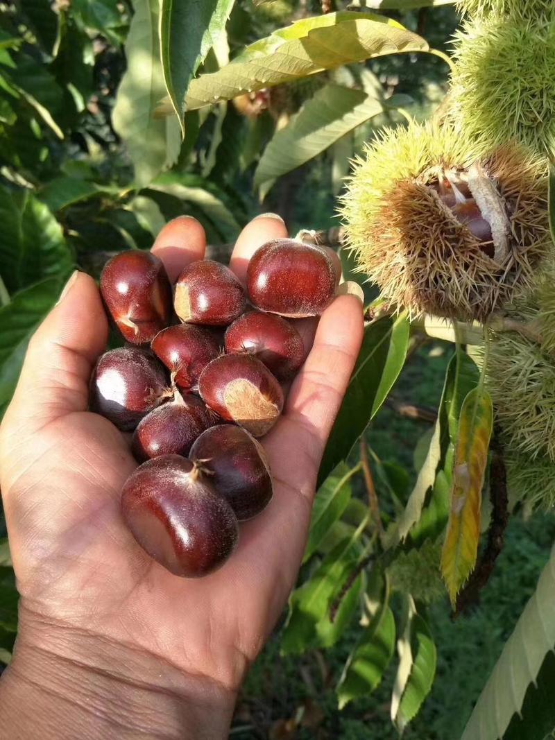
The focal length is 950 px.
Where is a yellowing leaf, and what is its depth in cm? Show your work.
Location: (466, 490)
Opposite edges: (453, 605), (479, 387)
Size in the image = sqrt((479 - 453)^2 + (605 - 387)^2) = 220 px
Physical size ≈ 8.8 cm
Depth = focal length * physical size / size in the image = 950 * 8.8 / 220 = 38.0 cm
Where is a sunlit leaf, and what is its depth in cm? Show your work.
Location: (301, 55)
Opposite edges: (159, 109), (399, 24)
Size in the image = sqrt((399 - 159)^2 + (109 - 24)^2) = 255 px
Physical size ≈ 11.4 cm
Depth = focal length * physical size / size in the image = 950 * 11.4 / 255 = 42.5 cm
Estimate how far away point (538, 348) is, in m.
0.41
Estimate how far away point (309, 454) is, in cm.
46.4
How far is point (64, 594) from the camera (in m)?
0.41
